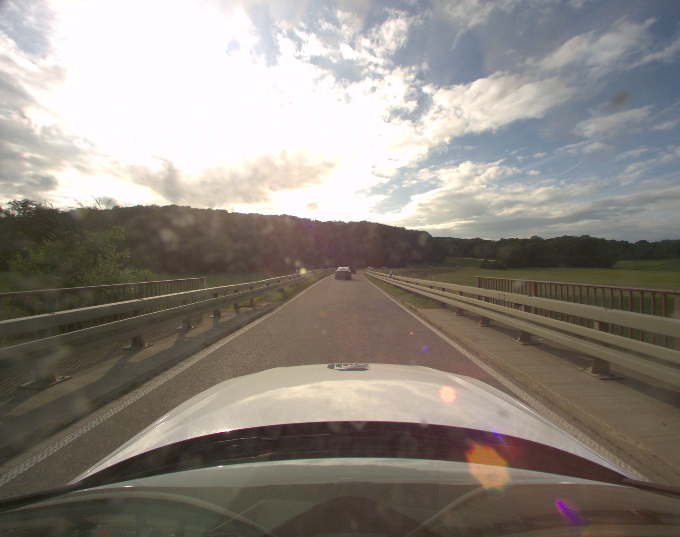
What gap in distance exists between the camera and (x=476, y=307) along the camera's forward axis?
5.59 m

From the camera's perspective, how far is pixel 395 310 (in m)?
8.40

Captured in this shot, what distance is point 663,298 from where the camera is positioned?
47.0 m

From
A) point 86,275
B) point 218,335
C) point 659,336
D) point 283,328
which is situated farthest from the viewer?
point 659,336

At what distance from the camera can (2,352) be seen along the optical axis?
97.8 inches

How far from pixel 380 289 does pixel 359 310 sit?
7.32m

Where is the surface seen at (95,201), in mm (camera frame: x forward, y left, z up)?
(11406, 11182, 2906)

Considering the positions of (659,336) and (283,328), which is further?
(659,336)

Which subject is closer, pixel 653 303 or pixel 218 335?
pixel 218 335

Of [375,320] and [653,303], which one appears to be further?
[653,303]

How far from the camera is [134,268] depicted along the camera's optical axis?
1625 cm

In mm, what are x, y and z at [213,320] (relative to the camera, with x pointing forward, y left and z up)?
(6321, 3261, -1308)

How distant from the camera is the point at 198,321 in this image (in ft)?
20.4

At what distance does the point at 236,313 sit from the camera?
7274 mm

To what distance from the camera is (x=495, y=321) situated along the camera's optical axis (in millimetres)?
5883

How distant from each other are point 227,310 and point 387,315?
475 cm

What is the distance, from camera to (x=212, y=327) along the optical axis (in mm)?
5750

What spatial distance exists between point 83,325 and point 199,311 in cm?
249

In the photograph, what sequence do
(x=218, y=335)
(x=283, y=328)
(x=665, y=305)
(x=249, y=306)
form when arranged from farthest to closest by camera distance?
1. (x=665, y=305)
2. (x=249, y=306)
3. (x=283, y=328)
4. (x=218, y=335)

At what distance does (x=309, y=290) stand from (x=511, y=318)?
1139 cm

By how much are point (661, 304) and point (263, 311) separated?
64578mm

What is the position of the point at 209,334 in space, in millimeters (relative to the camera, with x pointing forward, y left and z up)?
(5197, 2771, -1361)

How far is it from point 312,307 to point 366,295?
14.6 feet
